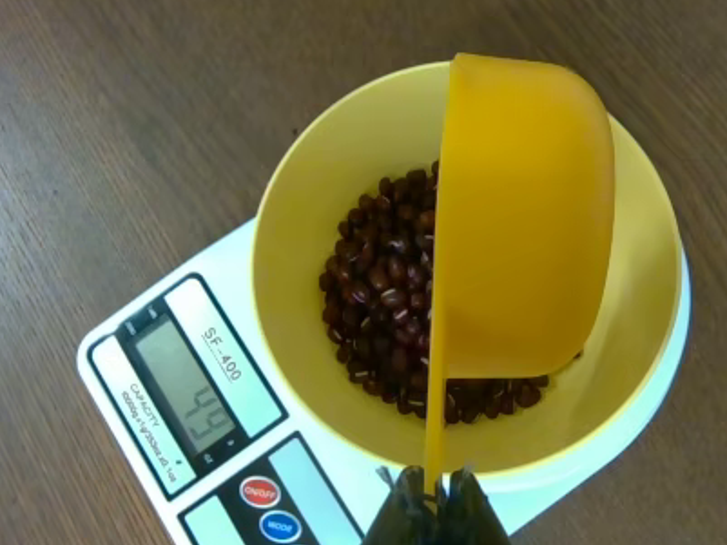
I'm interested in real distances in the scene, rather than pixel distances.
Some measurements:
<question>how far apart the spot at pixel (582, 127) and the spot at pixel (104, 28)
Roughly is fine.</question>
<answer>approx. 10 inches</answer>
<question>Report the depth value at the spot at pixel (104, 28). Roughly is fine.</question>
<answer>approx. 12 inches</answer>
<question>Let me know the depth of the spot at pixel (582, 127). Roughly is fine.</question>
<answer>approx. 4 inches</answer>
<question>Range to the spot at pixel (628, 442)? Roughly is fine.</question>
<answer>approx. 8 inches</answer>
